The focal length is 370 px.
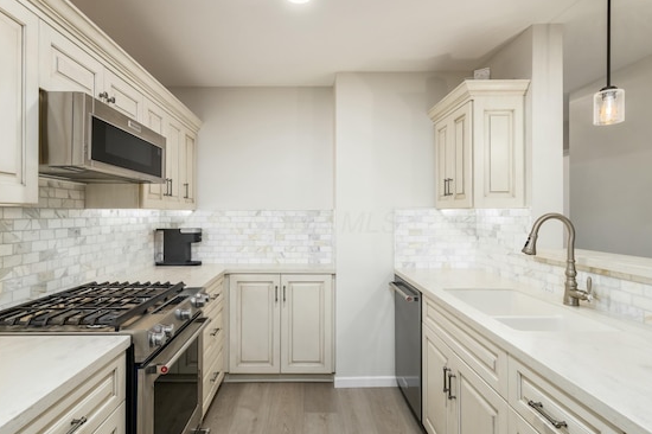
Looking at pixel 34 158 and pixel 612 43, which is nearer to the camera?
pixel 34 158

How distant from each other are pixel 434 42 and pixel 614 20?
1095mm

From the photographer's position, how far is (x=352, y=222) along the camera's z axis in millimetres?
3113

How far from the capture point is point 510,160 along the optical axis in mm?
2469

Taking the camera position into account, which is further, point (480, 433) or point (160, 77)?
point (160, 77)

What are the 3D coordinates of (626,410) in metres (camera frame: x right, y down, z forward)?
(0.69, 0.44, 0.84)

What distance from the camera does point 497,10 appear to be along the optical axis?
7.21 feet

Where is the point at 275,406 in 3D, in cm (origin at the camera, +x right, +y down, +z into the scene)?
(-38, 142, 274)

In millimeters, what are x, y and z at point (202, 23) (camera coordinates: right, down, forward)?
(-773, -1207, 2308)

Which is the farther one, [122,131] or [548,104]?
[548,104]

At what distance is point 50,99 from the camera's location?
1.41m

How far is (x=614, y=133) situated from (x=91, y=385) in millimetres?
4111

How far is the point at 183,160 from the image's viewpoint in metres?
3.07

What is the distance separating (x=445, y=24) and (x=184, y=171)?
2.24 metres

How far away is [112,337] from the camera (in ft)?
4.53

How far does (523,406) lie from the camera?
4.13 feet

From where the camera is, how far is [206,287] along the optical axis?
8.23ft

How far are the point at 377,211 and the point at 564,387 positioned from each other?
2185 millimetres

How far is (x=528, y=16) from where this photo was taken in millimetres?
2265

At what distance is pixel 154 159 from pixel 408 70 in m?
2.14

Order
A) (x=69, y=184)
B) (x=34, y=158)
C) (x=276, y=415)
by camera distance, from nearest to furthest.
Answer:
(x=34, y=158)
(x=69, y=184)
(x=276, y=415)

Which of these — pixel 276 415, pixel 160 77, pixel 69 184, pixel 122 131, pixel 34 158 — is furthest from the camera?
pixel 160 77

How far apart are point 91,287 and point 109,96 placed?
42.8 inches
